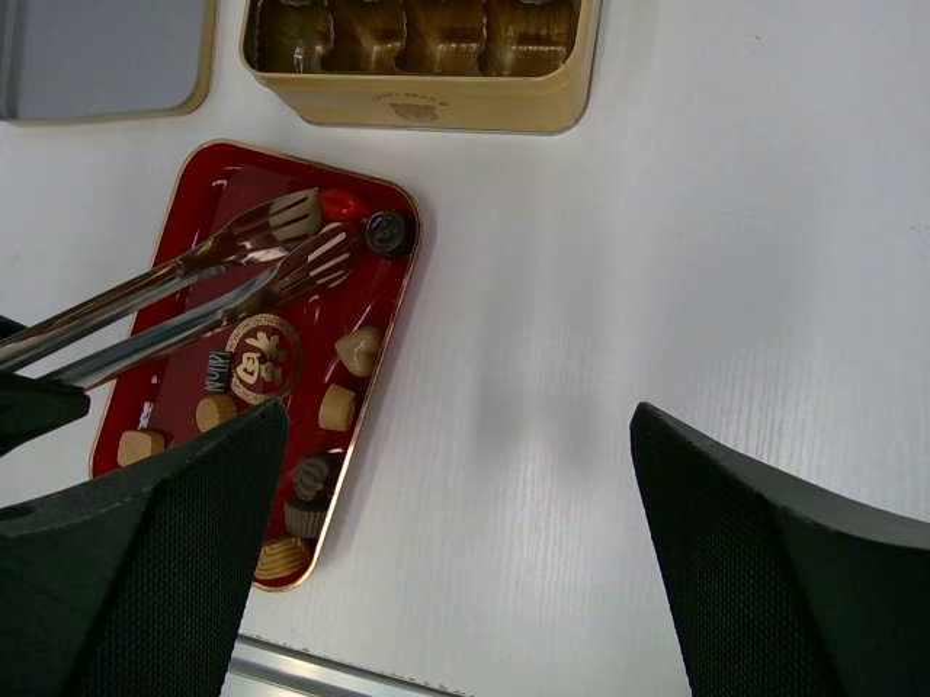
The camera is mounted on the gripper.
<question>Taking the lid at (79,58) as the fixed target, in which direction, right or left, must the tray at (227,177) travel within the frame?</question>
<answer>Left.</answer>
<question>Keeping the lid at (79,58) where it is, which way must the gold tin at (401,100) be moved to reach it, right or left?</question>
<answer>Left.</answer>
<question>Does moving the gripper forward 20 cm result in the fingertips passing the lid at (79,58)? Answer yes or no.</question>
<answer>No.</answer>
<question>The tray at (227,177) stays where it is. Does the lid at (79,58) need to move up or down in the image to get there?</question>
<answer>Down.</answer>
